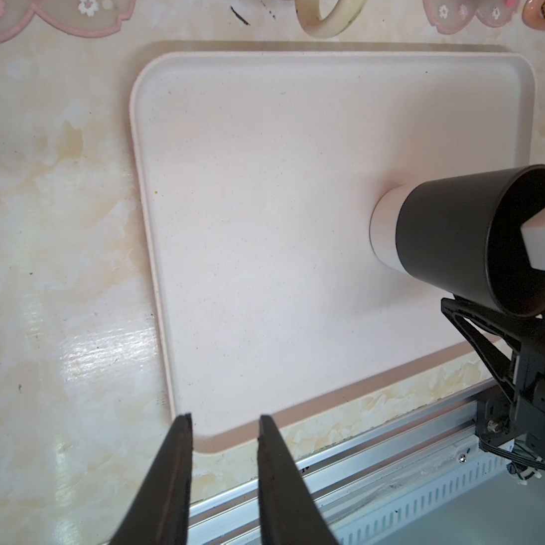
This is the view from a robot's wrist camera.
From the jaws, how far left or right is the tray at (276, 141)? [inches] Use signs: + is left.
-1.6
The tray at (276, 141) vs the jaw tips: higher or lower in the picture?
higher
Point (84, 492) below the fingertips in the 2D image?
yes
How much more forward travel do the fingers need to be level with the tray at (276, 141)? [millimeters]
189
